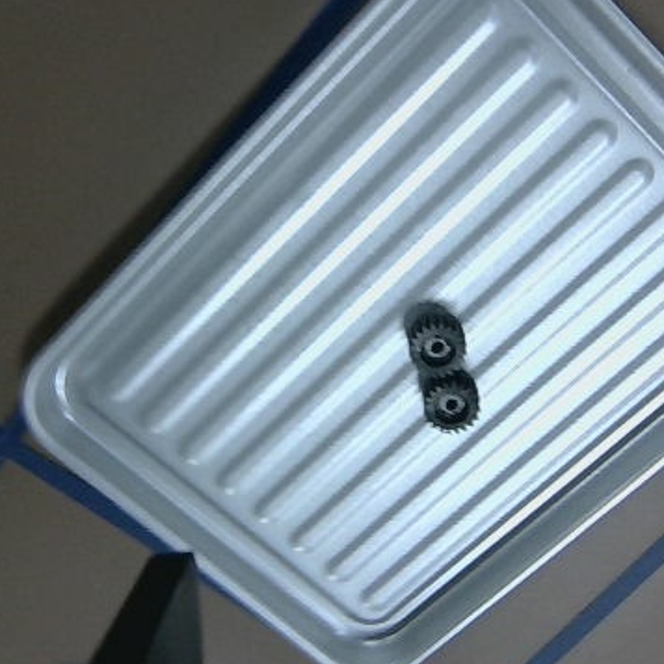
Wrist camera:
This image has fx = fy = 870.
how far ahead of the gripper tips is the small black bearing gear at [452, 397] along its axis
0.165 m
